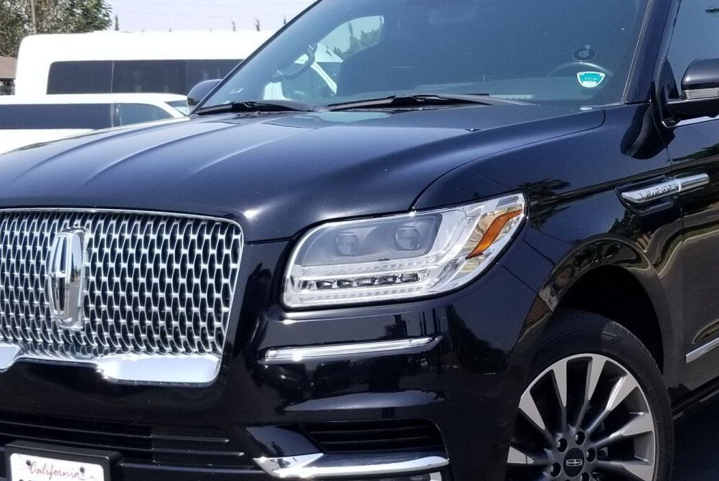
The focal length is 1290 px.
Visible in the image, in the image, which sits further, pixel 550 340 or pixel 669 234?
pixel 669 234

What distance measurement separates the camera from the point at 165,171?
3.36 meters

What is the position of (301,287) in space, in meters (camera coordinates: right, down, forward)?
(-0.14, 0.11, 3.07)

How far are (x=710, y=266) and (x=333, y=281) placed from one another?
1.69 metres

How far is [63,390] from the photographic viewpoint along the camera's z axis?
322 centimetres

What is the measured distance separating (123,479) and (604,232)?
4.80 ft

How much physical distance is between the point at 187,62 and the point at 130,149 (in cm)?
2003

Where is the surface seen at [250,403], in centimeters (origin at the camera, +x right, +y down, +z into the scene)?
(-26, 38, 302)

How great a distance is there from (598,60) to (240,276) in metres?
1.75

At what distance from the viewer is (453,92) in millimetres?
4357

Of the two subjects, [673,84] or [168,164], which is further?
[673,84]

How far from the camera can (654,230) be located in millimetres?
3859

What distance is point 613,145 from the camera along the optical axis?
3822 millimetres

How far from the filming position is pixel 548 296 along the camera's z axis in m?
3.32

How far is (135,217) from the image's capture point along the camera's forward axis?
324 cm

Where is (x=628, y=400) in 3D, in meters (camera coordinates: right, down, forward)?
(0.78, 0.46, 3.69)

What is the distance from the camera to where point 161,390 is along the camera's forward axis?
3089 millimetres

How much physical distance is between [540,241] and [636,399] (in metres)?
0.67

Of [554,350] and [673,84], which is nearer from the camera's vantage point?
[554,350]

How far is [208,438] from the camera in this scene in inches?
121

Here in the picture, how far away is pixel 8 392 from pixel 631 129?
1979mm
